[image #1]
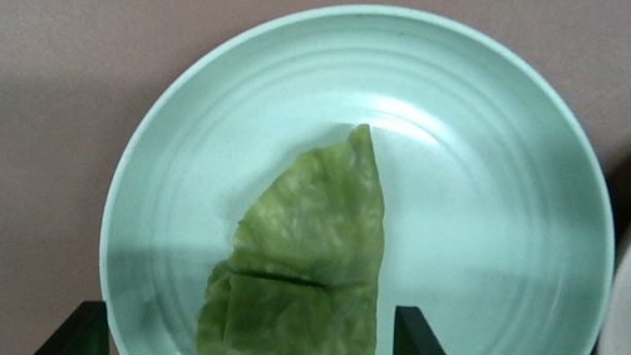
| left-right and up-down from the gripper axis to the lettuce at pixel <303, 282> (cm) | right by 1.9, then up by 0.3 |
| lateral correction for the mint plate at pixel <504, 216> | right |
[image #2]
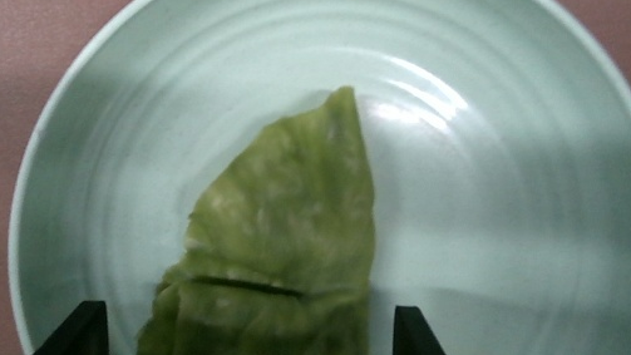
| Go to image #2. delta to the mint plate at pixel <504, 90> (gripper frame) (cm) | right by 8.1, then up by 8.0, then back by 0.4 |
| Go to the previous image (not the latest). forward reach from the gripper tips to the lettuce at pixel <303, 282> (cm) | 3.4 |
